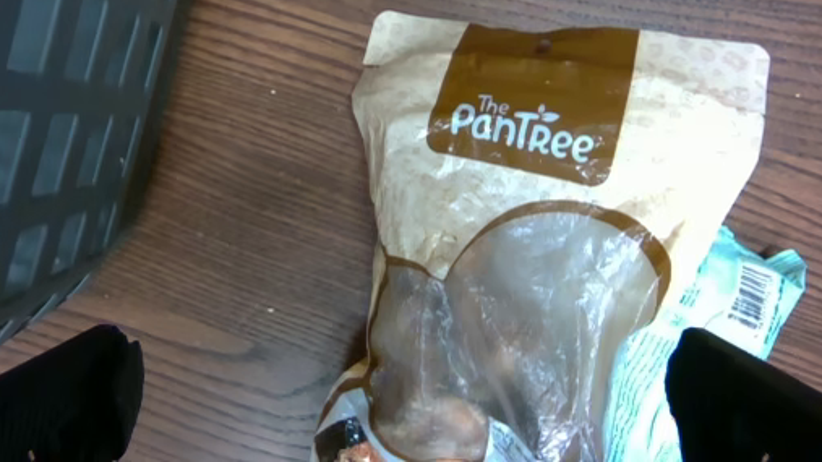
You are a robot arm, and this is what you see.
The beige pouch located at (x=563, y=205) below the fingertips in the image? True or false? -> False.
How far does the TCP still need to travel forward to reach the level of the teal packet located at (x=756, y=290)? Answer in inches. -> 4.0 inches from the fingertips.
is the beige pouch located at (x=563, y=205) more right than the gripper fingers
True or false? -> True.
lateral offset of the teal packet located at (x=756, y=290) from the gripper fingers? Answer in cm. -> Maybe 15.3 centimeters to the right.
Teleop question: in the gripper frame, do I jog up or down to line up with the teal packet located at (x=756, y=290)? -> To aim directly at the teal packet located at (x=756, y=290), the end effector must shift, in its own frame, down.
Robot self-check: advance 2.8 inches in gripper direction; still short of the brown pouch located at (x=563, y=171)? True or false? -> True.
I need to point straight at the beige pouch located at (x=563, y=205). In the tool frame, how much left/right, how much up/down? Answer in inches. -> Shift 2.6 inches to the right and 1.0 inches down.
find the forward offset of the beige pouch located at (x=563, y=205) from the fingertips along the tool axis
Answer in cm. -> Approx. 9.9 centimeters.
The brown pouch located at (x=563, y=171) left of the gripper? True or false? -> False.
